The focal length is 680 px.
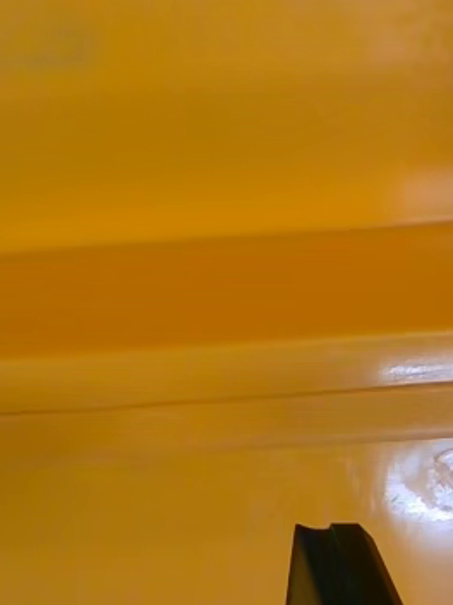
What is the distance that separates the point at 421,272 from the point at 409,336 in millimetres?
35

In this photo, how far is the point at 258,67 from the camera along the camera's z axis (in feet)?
0.667

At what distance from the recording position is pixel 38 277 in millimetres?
205

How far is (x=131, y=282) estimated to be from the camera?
0.654ft

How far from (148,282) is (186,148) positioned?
1.79 inches

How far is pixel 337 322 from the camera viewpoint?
17.6cm

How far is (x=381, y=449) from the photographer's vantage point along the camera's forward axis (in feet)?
0.870

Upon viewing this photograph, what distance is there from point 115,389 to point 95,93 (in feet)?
0.302

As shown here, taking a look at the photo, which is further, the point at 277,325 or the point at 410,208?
the point at 410,208

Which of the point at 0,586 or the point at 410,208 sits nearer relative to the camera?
the point at 410,208

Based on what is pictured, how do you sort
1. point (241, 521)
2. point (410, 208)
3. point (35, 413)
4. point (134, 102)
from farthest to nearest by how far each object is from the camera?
point (241, 521) → point (410, 208) → point (134, 102) → point (35, 413)

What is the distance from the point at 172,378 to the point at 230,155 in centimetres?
8.0

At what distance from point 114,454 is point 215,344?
3.9 cm

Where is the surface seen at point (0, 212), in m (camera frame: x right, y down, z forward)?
(-0.073, -0.029, 0.212)

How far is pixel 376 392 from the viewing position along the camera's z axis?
175mm

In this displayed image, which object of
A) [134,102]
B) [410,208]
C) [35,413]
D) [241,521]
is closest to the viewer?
[35,413]

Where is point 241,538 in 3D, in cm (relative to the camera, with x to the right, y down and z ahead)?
(0.5, 8.9, 27.5)

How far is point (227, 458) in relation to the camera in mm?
260

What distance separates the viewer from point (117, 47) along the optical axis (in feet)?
0.642

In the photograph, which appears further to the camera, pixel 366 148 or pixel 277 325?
pixel 366 148

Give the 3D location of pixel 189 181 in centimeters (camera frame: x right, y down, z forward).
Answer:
(-1.2, -3.9, 21.5)

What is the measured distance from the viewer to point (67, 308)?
18.6cm

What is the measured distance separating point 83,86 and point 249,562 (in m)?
0.192
